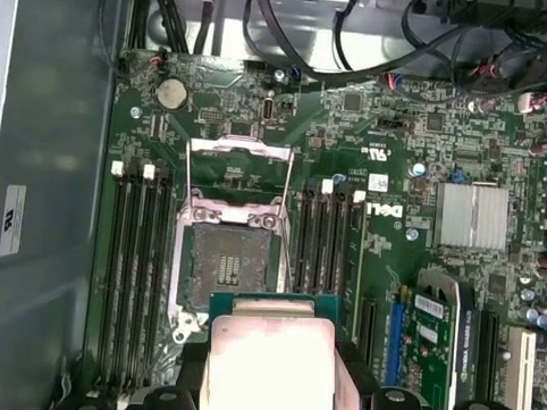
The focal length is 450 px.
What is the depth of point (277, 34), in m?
0.26
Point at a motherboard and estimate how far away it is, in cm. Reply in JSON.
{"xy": [250, 182], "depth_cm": 30.5}
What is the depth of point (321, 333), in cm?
15.0
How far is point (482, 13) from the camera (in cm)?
24.9
